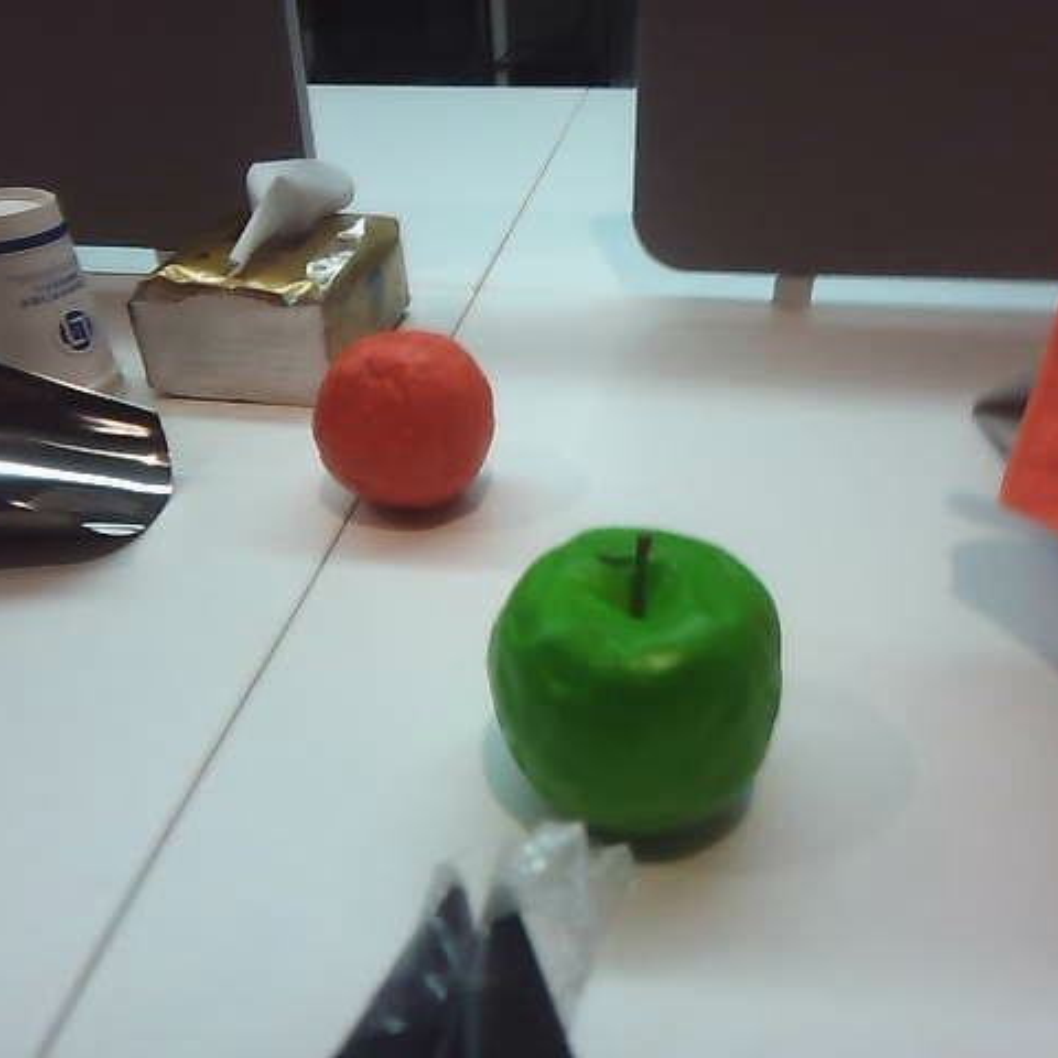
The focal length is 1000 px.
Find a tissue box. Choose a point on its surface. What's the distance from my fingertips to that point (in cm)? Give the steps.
Where the fingertips would meet: pixel (474, 932), depth ≈ 9.5 cm
Tissue box: pixel (265, 311), depth ≈ 48.2 cm
Forward = object depth − fingertip depth = 48.2 − 9.5 = 38.7 cm
Right of the fingertips ≈ -13.8 cm
Down from the fingertips ≈ -14.3 cm
Total distance = √(forward² + right² + down²) = √(38.7² + (-13.8)² + (-14.3)²) = 43.5 cm
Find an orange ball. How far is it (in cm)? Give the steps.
Position in the image: (404, 417)
Edge pixels: (314, 419), (494, 419)
Size in the image = 494 − 314 = 180 px
Real size ≈ 7.1 cm
Depth = focal length × real size ÷ size in the image = 1000 × 7.1 ÷ 180 = 39.4 cm
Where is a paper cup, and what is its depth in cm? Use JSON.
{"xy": [25, 283], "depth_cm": 46.2}
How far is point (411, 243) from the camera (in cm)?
73.0
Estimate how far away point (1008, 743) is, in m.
0.31
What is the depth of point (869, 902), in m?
0.26
